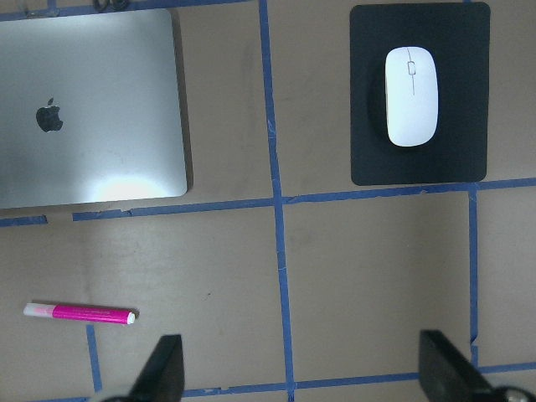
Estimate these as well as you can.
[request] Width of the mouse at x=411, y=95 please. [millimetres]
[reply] 59
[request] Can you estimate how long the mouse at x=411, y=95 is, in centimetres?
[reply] 11.2
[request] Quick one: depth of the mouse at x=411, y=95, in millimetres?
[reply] 437
